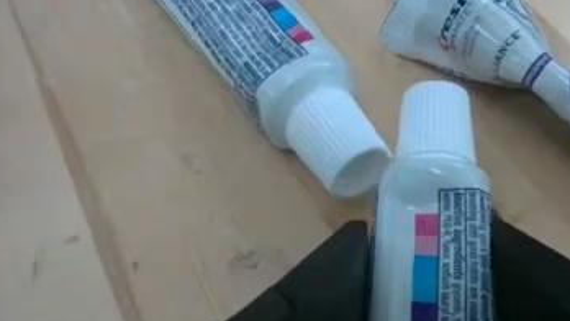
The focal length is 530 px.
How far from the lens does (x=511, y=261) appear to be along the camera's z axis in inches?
3.18

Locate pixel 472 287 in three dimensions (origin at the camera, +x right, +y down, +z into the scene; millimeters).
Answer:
(33, 22, 90)

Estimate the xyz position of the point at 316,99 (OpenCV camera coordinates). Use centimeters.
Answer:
(0.7, -1.4, 11.7)

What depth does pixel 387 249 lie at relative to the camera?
0.313ft

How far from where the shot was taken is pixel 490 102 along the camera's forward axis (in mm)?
132

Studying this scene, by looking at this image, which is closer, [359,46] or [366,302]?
[366,302]

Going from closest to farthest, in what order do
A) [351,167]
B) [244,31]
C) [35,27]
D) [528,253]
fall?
1. [528,253]
2. [351,167]
3. [244,31]
4. [35,27]

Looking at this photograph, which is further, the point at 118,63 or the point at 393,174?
the point at 118,63

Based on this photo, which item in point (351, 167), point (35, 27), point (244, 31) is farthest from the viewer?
point (35, 27)

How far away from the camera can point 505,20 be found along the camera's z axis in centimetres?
11.5

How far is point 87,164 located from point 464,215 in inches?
3.36

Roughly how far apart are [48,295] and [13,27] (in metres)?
0.080

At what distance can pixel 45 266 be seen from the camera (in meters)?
0.117

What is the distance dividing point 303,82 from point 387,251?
1.71 inches

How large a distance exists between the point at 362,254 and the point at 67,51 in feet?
0.334

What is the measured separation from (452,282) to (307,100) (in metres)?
0.051

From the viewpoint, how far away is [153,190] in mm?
125

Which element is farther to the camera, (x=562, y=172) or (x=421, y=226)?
(x=562, y=172)

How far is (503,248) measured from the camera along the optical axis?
86 millimetres

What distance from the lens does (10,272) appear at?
0.385 ft

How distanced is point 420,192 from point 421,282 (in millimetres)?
17

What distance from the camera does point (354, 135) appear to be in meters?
0.111

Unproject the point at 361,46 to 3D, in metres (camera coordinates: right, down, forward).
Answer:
(0.021, -0.032, 0.145)
